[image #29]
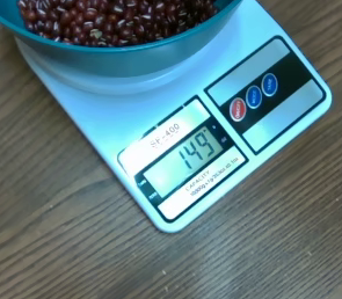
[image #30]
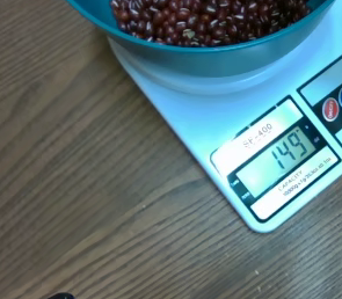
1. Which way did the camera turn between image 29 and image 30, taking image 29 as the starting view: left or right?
left
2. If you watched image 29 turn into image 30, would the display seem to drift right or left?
right
